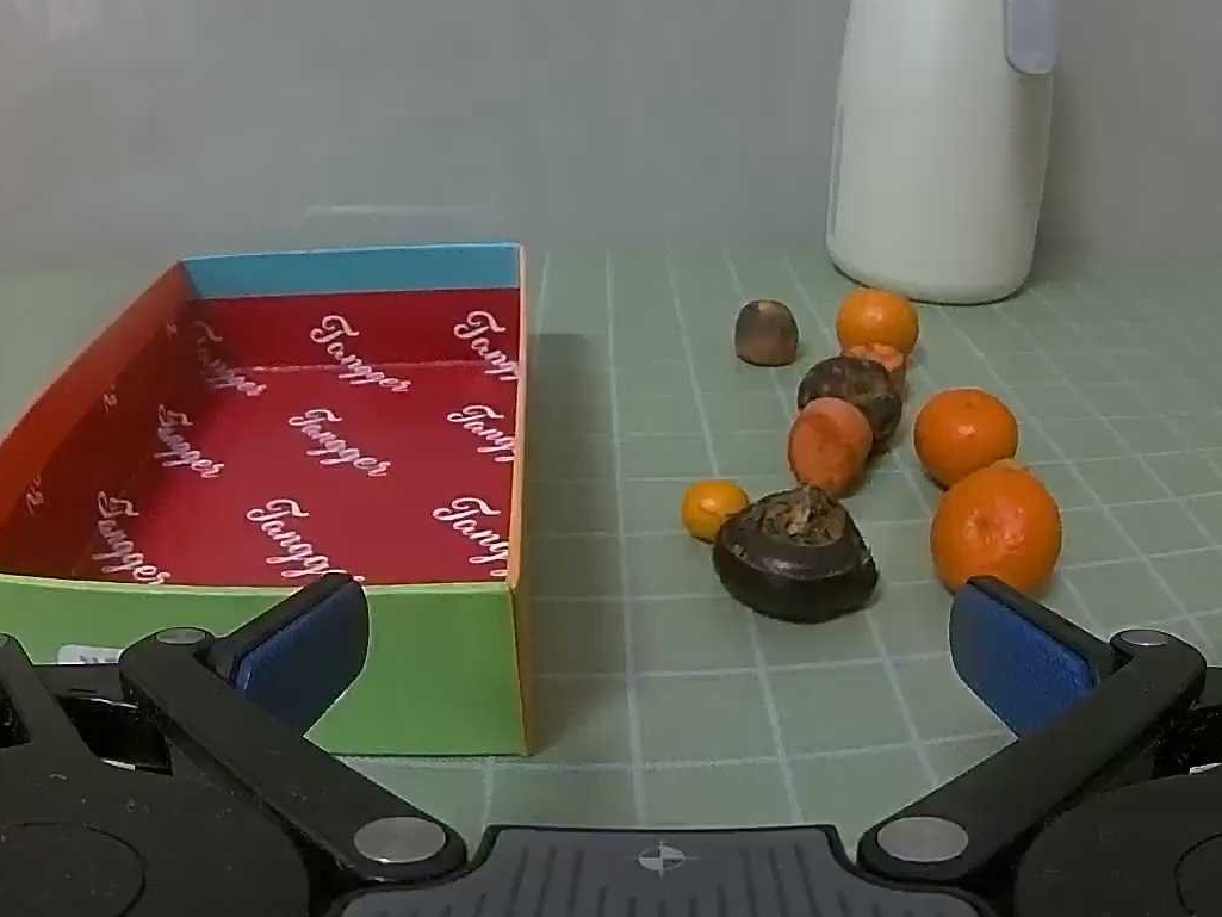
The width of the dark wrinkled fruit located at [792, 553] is 4.4 centimetres.
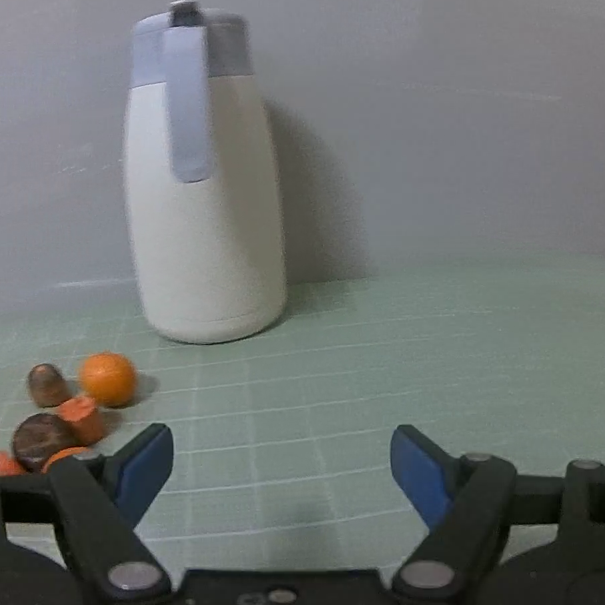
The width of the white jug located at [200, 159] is 12.2 centimetres.
